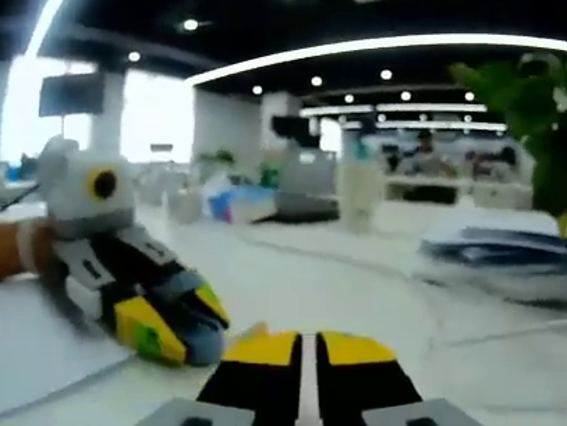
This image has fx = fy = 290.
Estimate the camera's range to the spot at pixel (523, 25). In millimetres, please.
2183mm.

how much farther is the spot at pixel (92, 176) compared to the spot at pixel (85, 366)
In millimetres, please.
53mm.

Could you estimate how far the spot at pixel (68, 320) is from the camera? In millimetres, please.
176mm.

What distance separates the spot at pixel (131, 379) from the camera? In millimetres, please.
133mm.

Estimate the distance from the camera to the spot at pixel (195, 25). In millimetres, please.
2986mm.

